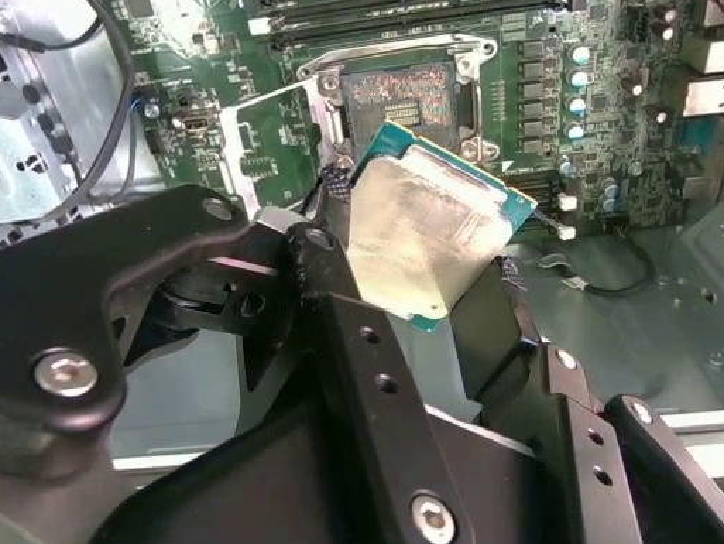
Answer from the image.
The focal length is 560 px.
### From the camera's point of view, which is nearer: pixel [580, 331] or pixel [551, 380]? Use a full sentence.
Of pixel [580, 331] and pixel [551, 380], the one in front from the camera's view is pixel [551, 380].

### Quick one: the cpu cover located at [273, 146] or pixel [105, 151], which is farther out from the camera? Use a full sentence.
Out of pixel [105, 151] and the cpu cover located at [273, 146], the one further from the camera is the cpu cover located at [273, 146].

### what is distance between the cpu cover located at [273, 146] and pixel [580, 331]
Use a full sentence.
A straight line from the cpu cover located at [273, 146] to pixel [580, 331] would be 7.6 inches long.

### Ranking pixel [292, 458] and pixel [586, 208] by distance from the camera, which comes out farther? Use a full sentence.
Between pixel [292, 458] and pixel [586, 208], the greater distance from the camera belongs to pixel [586, 208].

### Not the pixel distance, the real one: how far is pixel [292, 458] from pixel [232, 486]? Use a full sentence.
Between pixel [292, 458] and pixel [232, 486], the distance is 0.4 inches.

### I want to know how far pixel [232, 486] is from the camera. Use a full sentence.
Pixel [232, 486] lies at roughly 2.4 inches from the camera.

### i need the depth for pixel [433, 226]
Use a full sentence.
Looking through the camera, pixel [433, 226] is about 5.6 inches away.

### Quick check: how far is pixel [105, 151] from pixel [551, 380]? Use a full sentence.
Pixel [105, 151] and pixel [551, 380] are 9.4 inches apart.

